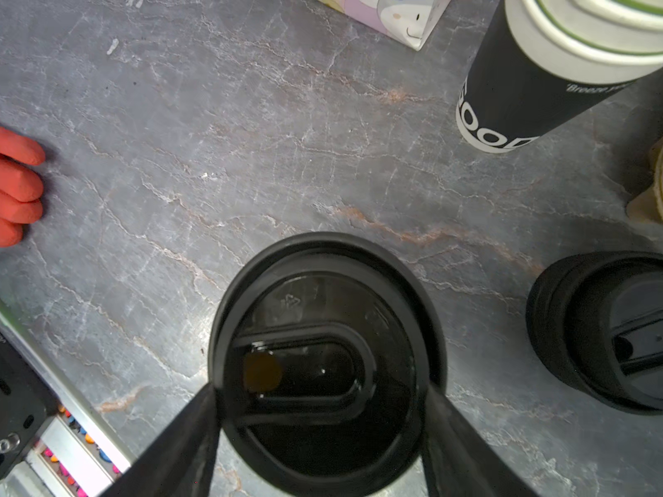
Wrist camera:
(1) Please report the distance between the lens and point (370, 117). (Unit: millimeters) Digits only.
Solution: 232
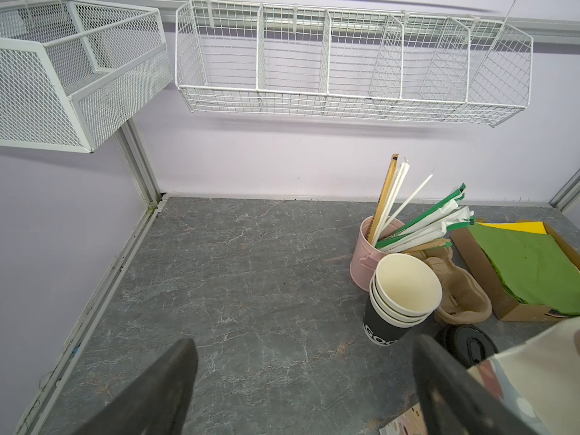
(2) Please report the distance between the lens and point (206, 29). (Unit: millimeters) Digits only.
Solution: 447
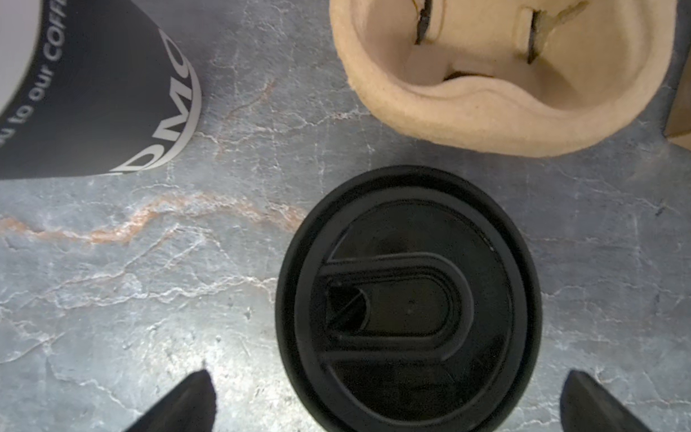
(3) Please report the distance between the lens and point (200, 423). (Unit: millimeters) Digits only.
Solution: 101
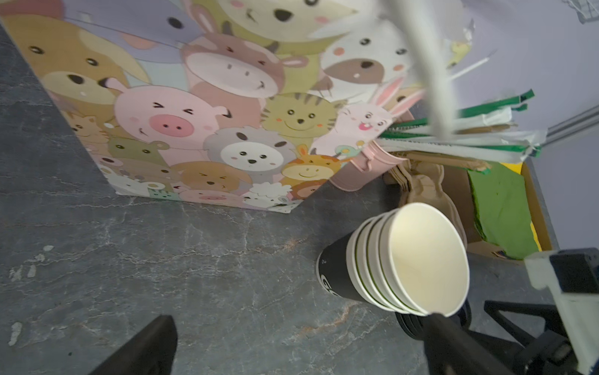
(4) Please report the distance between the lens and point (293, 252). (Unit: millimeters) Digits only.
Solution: 340
